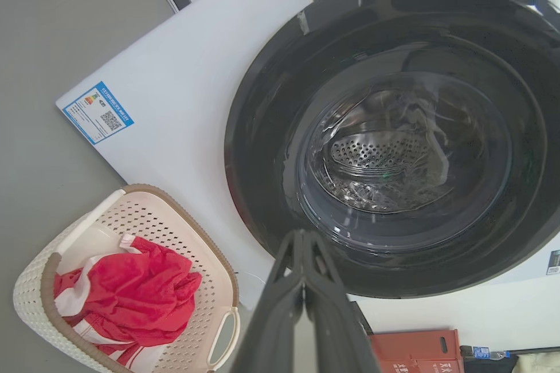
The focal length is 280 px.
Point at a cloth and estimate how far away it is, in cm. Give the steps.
Pixel: (125, 297)
Endpoints: (86, 263), (182, 331)
Span in the image = sqrt((182 - 86)**2 + (331 - 263)**2) = 118 px
True span ~ 18.7 cm
Distance = focal length * true span / span in the image = 280 * 18.7 / 118 = 44.4 cm
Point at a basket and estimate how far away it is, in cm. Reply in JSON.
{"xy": [140, 211], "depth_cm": 46.7}
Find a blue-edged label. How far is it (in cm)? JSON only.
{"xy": [97, 113], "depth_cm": 43.9}
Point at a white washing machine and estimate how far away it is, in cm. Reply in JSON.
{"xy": [270, 109], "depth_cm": 36.2}
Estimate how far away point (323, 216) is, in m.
0.501
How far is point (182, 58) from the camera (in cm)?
36.7
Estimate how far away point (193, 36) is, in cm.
34.8
